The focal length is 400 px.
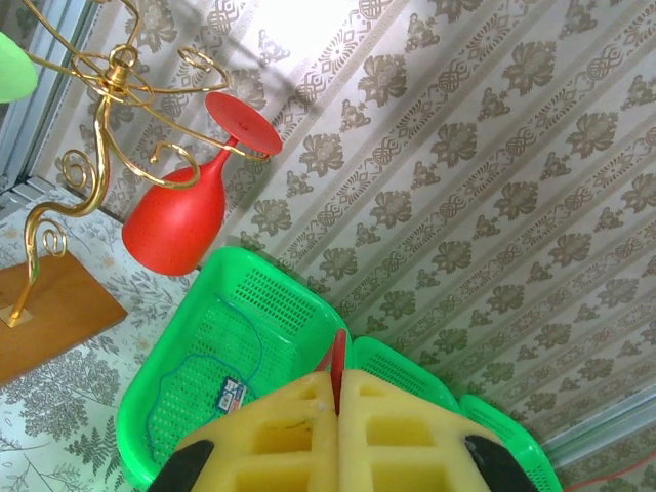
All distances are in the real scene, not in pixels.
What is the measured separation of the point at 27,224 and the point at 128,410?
19.8cm

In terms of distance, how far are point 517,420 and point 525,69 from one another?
0.746m

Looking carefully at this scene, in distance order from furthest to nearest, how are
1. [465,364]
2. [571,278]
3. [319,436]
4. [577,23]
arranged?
[465,364], [571,278], [577,23], [319,436]

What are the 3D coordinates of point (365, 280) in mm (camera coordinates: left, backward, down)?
(-60, -712, 60)

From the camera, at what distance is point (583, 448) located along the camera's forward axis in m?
0.882

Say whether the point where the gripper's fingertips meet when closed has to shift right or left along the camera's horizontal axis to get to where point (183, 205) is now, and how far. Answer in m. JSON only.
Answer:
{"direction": "left", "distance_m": 0.135}

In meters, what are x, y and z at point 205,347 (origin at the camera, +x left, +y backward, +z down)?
(0.183, -0.580, 0.147)

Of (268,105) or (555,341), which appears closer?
(268,105)

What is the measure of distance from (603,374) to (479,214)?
1.580 ft

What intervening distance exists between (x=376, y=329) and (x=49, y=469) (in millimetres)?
533

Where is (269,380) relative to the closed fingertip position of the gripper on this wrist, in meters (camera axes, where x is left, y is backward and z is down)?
(0.098, -0.520, 0.172)

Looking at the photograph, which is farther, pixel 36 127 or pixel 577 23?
pixel 36 127

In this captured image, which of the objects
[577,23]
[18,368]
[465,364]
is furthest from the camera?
[465,364]

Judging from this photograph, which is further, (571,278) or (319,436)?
(571,278)

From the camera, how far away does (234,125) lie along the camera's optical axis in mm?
322

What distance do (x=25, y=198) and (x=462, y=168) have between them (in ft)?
2.106

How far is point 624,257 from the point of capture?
26.35 inches

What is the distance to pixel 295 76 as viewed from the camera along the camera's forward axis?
0.543 m

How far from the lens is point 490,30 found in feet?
1.658

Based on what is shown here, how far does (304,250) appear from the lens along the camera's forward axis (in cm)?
68.5

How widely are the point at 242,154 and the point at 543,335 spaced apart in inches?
27.54

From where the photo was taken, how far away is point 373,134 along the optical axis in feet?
1.902

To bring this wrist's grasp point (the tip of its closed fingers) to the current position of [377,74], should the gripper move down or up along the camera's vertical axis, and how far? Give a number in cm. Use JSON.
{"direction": "up", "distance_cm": 26.7}

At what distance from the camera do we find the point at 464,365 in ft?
2.660

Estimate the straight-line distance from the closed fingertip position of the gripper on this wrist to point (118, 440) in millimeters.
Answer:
335

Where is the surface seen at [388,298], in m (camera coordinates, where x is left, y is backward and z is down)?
(-0.105, -0.731, 0.095)

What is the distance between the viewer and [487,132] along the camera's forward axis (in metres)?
0.572
